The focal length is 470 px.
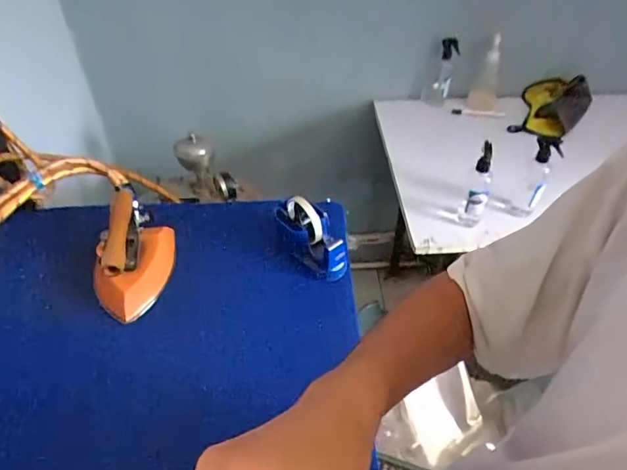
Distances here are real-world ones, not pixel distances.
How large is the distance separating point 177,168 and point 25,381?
1.837 ft

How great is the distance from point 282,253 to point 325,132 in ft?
2.232

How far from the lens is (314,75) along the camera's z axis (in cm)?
103.7

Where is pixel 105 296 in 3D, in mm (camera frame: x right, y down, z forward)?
(-338, 100, 762)

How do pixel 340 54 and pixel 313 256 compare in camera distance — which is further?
pixel 340 54

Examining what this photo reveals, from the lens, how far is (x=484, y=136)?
1.319 m

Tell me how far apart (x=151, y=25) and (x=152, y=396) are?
2.031ft

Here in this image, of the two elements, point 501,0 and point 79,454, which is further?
point 501,0

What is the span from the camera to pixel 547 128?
1.289 metres

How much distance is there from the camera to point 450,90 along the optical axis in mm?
1309

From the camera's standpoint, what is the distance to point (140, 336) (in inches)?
30.91

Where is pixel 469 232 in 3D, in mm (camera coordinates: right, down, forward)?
(331, -5, 993)

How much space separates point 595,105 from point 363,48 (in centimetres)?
74.9

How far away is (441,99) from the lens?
1314 mm

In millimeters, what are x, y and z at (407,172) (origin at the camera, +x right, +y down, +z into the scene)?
(247, -165, 1236)

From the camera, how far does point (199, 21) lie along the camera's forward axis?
0.352 meters

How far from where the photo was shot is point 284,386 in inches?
33.71

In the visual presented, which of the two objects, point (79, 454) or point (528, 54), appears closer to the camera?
point (79, 454)

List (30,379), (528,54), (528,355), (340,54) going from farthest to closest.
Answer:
(528,54) → (340,54) → (30,379) → (528,355)

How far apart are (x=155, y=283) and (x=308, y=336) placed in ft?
0.929

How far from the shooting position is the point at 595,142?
4.274 feet

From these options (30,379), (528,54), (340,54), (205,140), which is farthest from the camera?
(528,54)

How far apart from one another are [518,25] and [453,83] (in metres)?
0.227
